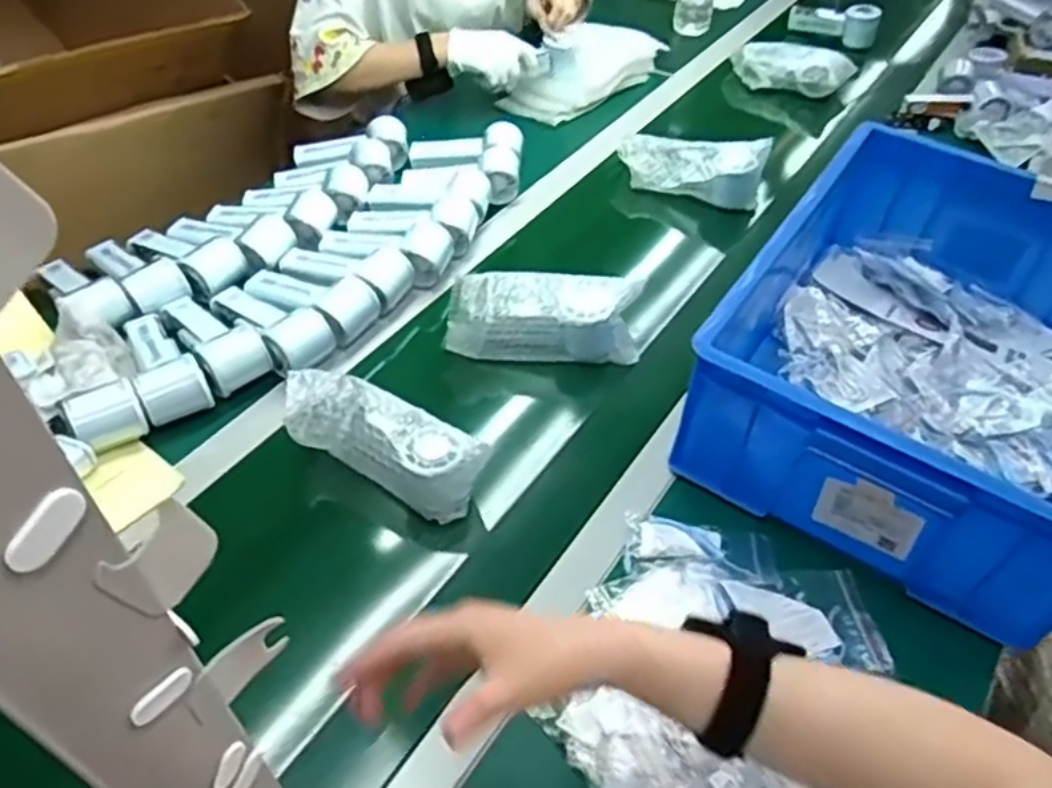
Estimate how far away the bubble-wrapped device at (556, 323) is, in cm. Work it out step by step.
Edges: (443, 338), (635, 344)
Actual span ≈ 20.8 cm
Apparent span = √((635 - 443)² + (344 - 338)²) = 192 px
Focal length ≈ 770 px
Depth = focal length × actual span / apparent span = 770 × 20.8 / 192 = 83.4 cm
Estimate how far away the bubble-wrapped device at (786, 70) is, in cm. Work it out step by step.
Edges: (731, 56), (853, 75)
Actual span ≈ 20.3 cm
Apparent span = √((853 - 731)² + (75 - 56)²) = 123 px
Depth = focal length × actual span / apparent span = 770 × 20.3 / 123 = 127.1 cm
